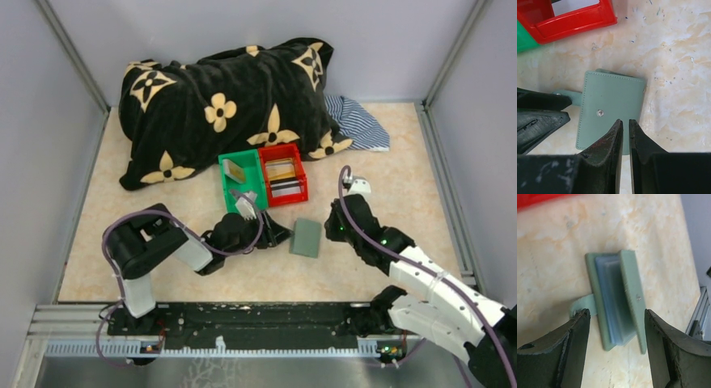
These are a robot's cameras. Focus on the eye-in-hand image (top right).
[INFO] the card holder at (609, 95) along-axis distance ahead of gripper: 6.7 cm
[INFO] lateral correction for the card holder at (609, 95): left
